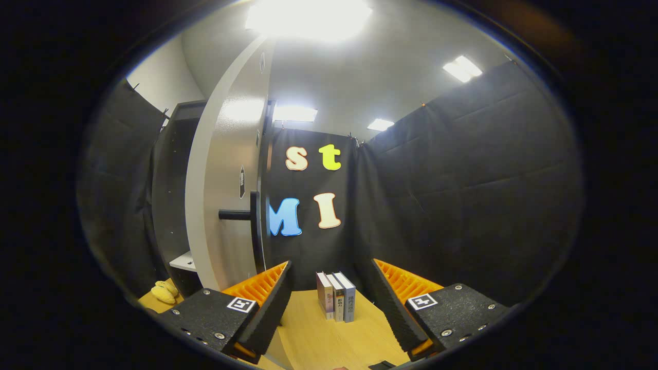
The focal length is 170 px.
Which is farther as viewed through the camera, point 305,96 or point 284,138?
point 305,96

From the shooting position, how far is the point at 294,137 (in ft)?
4.347

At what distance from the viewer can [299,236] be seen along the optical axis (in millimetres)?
1052

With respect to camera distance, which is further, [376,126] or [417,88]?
[376,126]

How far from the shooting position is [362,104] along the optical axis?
2486 millimetres

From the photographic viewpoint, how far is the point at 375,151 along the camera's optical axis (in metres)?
1.217

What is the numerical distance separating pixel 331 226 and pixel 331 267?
0.339 m

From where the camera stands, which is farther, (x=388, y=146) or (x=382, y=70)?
(x=382, y=70)

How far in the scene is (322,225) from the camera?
3.676ft

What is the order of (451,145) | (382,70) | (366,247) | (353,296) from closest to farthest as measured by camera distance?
(353,296), (451,145), (366,247), (382,70)

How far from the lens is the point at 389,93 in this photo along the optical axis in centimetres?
211.3

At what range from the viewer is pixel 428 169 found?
74.3cm

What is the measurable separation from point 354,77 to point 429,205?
7.237ft

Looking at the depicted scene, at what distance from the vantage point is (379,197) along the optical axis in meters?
1.098

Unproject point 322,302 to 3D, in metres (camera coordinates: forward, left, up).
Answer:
(0.514, 0.031, -0.526)

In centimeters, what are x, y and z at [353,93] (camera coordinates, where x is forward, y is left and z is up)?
(221.2, -38.9, 173.3)

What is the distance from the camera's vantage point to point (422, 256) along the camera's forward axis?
69.3cm

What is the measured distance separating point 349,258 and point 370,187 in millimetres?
607

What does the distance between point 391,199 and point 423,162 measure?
33.8 centimetres

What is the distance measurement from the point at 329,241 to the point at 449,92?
4.368 feet

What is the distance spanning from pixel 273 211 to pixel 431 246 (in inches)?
38.85

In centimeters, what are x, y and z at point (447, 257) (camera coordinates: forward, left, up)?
(55.7, -55.1, -36.4)

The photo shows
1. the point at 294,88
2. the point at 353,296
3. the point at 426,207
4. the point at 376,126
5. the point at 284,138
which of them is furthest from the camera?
the point at 376,126
